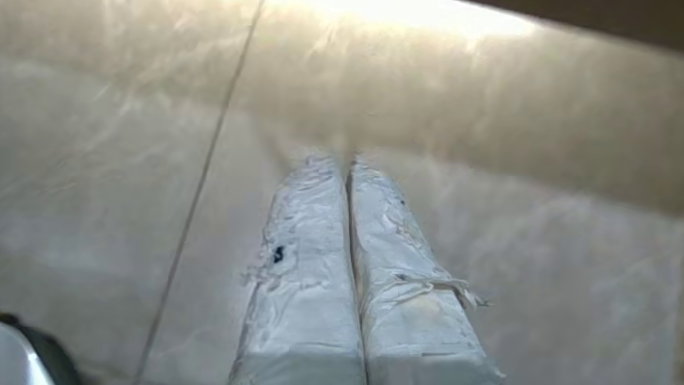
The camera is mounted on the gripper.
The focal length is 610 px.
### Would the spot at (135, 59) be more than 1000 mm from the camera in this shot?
No

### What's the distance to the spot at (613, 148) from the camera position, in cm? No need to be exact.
73 cm from the camera.

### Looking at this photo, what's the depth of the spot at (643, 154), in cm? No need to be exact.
Looks like 73 cm.

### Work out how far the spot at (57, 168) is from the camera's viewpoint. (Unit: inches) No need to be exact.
Estimated at 25 in.

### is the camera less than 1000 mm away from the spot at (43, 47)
Yes

